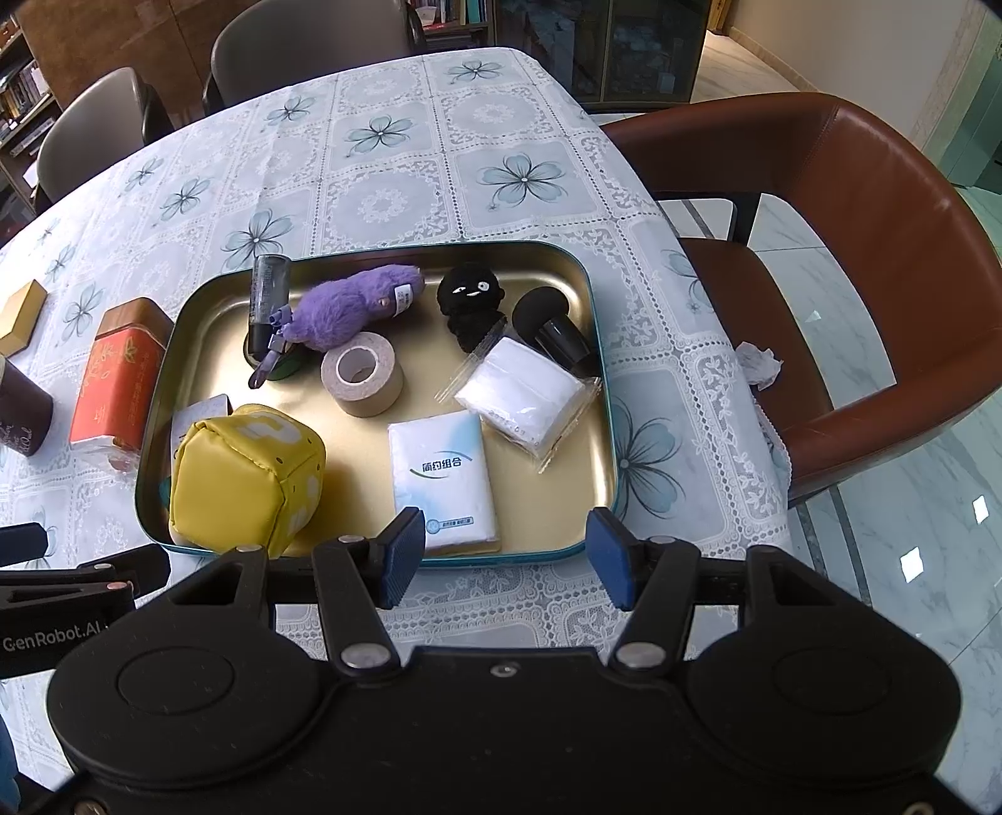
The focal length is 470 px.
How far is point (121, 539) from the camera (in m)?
0.259
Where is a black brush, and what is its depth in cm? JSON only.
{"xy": [552, 326], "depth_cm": 28.6}
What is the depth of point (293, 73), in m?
0.847
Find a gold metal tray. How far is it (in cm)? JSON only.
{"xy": [583, 477], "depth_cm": 27.2}
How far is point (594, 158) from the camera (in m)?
0.402
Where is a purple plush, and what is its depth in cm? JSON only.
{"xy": [351, 308], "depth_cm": 28.1}
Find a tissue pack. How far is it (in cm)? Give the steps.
Pixel: (445, 477)
Edges: (392, 492), (488, 476)
Apparent size = √((488 - 392)² + (492 - 476)²) = 97 px
Physical size ≈ 5.3 cm
Depth = focal length · physical size / apparent size = 470 · 5.3 / 97 = 25.7 cm
